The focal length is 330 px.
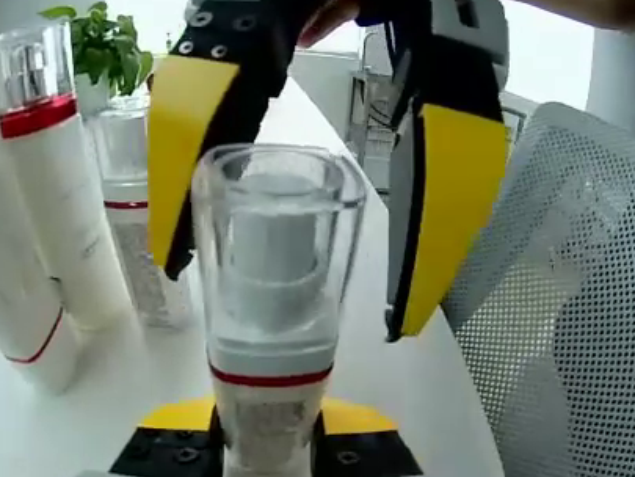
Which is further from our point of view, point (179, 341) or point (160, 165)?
point (179, 341)

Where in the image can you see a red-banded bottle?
(49, 174)

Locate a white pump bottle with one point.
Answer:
(278, 243)

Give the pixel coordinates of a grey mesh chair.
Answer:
(616, 347)

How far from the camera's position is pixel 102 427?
0.360 feet

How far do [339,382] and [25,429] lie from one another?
16.5 cm

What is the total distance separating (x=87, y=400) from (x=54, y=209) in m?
0.095

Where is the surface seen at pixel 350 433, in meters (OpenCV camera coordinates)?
(0.011, 0.054, 0.081)

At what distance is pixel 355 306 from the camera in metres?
0.205

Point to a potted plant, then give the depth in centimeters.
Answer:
(107,40), 56.7 centimeters

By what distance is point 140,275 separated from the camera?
139mm

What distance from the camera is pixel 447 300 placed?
226mm

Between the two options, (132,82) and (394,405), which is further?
(132,82)

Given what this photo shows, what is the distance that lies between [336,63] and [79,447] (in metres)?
2.364

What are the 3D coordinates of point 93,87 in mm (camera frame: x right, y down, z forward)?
(-534, -390, 618)

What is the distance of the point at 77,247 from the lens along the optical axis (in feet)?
0.428

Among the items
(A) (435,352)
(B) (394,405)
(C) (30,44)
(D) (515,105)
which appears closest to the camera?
(C) (30,44)

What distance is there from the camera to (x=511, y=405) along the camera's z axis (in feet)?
0.578

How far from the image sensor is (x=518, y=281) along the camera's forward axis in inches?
7.63

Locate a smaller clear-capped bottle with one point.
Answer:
(129, 215)

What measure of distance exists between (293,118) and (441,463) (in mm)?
651

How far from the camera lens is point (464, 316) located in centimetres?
21.9
